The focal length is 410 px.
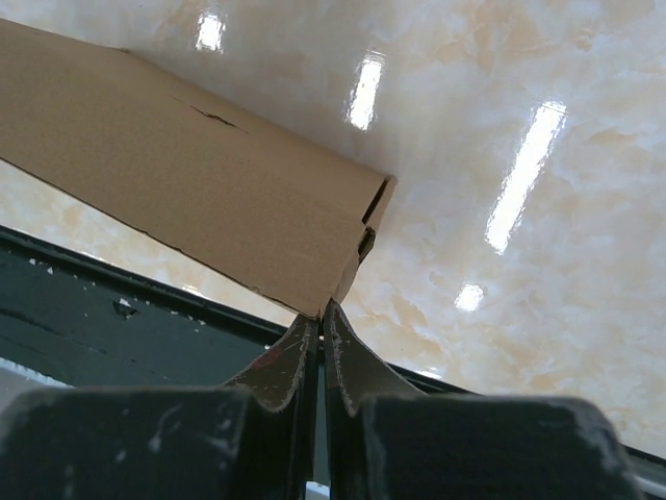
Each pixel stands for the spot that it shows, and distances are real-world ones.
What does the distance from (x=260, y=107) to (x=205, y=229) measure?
4.83 inches

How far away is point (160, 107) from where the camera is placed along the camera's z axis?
156mm

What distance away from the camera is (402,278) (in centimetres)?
25.9

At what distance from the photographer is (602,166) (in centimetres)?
21.0

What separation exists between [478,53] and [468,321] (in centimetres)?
15.5

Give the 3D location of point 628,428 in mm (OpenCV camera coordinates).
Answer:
(193, 115, 264)

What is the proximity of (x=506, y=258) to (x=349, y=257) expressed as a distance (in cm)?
13.3

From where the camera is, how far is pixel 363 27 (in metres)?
0.211

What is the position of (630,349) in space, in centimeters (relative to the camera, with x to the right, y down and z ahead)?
(18.0, 5.8, 24.3)

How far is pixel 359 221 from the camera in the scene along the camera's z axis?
15.3 cm

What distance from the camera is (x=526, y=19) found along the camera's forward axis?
0.194 metres

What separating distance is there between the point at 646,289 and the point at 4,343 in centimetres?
49.2

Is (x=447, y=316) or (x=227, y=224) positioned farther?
(x=447, y=316)

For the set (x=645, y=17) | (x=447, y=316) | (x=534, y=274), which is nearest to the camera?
(x=645, y=17)

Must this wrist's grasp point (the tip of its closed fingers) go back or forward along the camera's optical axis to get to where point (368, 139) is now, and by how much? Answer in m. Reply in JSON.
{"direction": "forward", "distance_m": 0.083}

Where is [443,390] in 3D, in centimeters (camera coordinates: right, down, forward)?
(7.8, 9.6, 28.4)

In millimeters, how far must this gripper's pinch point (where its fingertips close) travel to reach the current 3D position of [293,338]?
45

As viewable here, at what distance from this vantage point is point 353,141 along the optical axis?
0.234 m

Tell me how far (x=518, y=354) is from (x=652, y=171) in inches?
5.05

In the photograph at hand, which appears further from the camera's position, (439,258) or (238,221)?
(439,258)

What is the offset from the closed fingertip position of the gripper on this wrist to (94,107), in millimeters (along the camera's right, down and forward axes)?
(-86, -75, 2)

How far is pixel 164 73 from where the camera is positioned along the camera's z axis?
0.239 meters

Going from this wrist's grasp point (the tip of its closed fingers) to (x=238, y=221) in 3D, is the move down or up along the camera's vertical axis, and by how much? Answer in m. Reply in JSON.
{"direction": "up", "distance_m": 0.032}

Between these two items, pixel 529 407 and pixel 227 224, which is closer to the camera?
pixel 529 407

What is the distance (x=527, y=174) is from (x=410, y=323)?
4.56 inches

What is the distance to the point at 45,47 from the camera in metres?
0.158

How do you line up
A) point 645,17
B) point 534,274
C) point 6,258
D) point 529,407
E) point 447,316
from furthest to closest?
1. point 6,258
2. point 447,316
3. point 534,274
4. point 645,17
5. point 529,407
